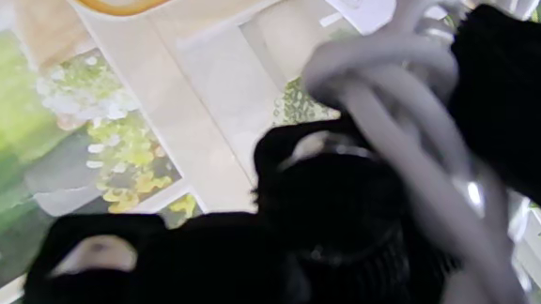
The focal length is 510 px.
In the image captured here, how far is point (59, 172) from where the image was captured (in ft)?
1.32

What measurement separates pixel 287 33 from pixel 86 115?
0.19 metres

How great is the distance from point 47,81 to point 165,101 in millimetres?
91

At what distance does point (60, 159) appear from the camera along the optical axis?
40.3 cm

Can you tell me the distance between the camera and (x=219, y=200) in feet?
1.42

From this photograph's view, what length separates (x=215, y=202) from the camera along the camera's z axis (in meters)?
0.43

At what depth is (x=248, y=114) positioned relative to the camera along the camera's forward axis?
449 mm

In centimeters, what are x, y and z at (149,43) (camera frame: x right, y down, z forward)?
(-10.0, -9.1, 43.2)

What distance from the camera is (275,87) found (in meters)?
0.46

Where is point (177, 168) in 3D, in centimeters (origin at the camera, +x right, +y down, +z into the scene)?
(-7.5, 1.3, 42.5)

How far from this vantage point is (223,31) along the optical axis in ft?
1.48

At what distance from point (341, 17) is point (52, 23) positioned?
0.25 metres

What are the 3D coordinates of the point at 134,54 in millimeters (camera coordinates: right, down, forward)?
(-111, -81, 428)

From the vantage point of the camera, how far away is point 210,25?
1.471 ft

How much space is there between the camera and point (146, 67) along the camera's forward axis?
42.8cm

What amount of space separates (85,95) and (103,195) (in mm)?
81

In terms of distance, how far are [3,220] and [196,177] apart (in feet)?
0.47
